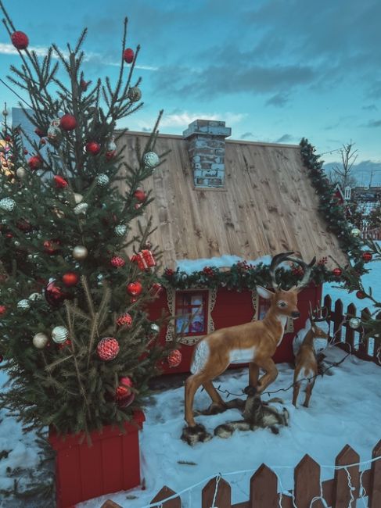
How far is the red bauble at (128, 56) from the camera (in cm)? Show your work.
Opposite edges: (128, 47), (128, 64)
True span ~ 16.8 cm
Span in pixels = 64 - 47 = 17 px
Focal length ~ 360 px
Distance from the camera = focal length * true span / span in pixels = 360 * 16.8 / 17 = 355.8 cm
